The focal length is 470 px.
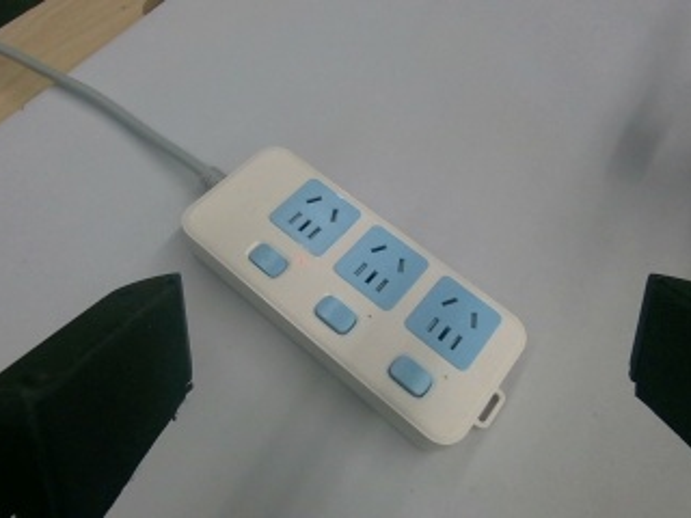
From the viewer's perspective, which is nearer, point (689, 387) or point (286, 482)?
point (689, 387)

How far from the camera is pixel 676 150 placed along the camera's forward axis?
30.6 centimetres

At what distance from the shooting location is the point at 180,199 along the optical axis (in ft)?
0.880

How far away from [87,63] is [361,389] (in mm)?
277

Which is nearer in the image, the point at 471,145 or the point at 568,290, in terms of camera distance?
the point at 568,290

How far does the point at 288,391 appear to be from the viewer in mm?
222

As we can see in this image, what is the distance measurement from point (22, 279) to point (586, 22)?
0.423 metres

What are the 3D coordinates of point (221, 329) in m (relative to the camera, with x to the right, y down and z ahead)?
(-0.061, 0.035, 0.235)

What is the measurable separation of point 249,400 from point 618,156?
274 millimetres

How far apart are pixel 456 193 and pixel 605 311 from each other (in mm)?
106

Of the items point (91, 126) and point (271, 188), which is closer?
point (271, 188)

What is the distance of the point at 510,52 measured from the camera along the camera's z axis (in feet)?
1.115

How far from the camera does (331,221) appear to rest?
0.232 meters

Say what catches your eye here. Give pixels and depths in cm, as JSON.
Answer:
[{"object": "strip", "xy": [353, 285], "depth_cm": 21.6}]

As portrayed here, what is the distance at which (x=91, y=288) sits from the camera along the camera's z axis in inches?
9.53

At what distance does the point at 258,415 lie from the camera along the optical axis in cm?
21.7

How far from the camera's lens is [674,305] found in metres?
0.070

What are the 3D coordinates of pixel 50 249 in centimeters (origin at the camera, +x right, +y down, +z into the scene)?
(-15.4, -0.5, 25.1)
